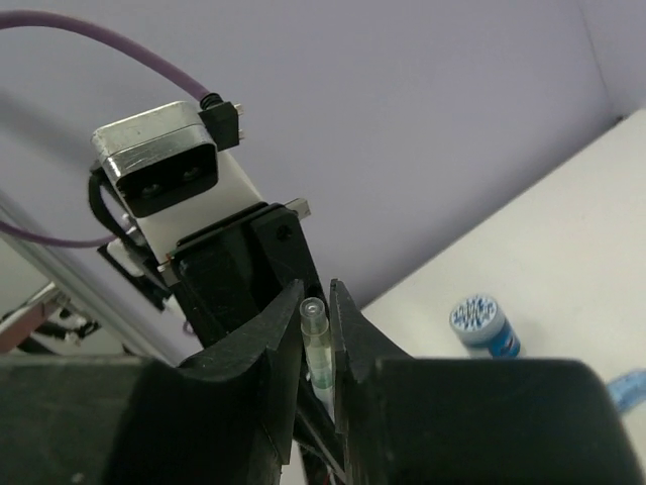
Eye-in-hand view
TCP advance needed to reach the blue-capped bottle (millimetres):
149
